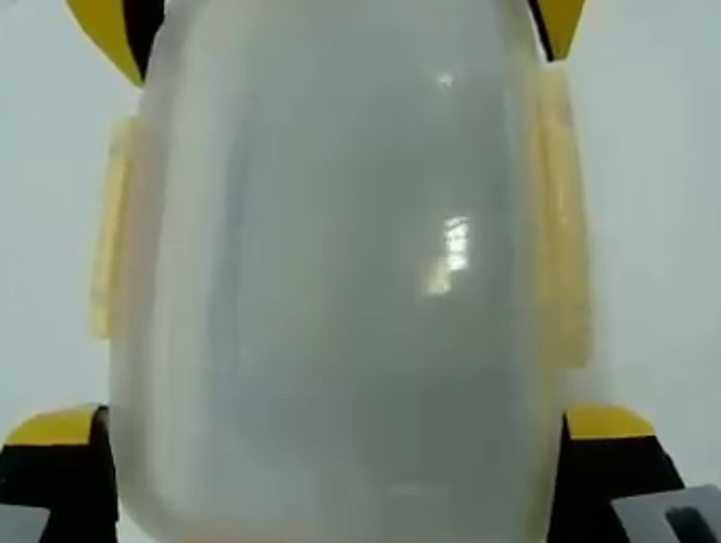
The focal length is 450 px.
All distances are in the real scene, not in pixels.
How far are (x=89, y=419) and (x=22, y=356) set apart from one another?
16.9 centimetres

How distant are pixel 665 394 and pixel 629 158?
0.090 m

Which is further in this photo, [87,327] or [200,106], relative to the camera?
[87,327]

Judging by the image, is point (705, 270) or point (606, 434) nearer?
point (606, 434)

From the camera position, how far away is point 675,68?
143 millimetres

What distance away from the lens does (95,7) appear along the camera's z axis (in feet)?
0.313

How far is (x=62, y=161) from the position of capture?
20.3 cm

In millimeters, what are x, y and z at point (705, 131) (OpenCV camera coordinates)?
(146, -50, 138)

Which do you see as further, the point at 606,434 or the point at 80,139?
the point at 80,139

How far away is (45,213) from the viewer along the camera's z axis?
0.661ft

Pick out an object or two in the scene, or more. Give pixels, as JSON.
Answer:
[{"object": "clear plastic container", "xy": [328, 262]}]

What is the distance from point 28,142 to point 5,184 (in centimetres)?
3.2

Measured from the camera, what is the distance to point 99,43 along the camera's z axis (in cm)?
10.9

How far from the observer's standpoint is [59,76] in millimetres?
214

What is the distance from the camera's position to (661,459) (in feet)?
0.237

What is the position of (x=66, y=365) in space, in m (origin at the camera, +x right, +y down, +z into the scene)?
(-0.146, 0.053, 0.187)

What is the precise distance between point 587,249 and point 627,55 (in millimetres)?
88

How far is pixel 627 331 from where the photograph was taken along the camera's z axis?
0.141 meters
